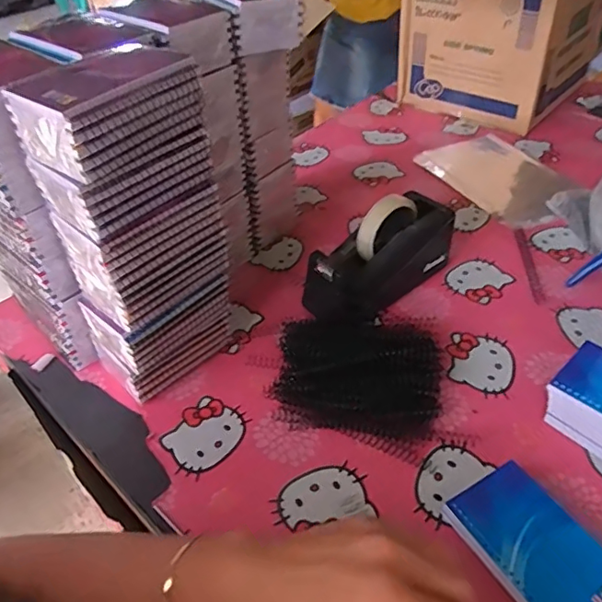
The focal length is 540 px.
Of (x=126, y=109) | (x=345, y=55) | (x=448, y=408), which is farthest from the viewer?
(x=345, y=55)

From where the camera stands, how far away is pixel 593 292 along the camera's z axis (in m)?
0.70

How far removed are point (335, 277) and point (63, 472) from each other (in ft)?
4.19

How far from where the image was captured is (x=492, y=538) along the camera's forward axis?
0.47 meters

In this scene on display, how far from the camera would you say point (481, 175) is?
1003 millimetres

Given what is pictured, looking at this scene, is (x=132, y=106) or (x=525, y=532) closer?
(x=132, y=106)

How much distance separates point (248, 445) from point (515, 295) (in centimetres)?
39.6

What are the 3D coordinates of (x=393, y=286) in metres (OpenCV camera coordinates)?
(0.115, -0.019, 0.681)

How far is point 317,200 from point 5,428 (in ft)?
4.40

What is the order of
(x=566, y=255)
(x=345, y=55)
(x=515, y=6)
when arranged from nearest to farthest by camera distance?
1. (x=566, y=255)
2. (x=515, y=6)
3. (x=345, y=55)

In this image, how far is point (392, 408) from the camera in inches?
22.22

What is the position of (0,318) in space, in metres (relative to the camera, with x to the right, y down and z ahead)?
(-0.408, 0.024, 0.718)

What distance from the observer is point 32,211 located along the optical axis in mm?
483

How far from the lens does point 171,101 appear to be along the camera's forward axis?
1.423 feet

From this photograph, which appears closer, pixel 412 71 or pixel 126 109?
pixel 126 109

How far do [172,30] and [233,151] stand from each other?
0.17m

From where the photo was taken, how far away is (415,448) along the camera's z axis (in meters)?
0.55

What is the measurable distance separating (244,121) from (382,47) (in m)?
1.27

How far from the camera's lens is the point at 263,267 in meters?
0.77

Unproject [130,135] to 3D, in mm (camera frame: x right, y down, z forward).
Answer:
(-135, -131, 413)

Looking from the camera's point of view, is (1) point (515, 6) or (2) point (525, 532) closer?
(2) point (525, 532)

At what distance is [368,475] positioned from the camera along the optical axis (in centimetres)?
53.4

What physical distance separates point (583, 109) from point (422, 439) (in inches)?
35.15
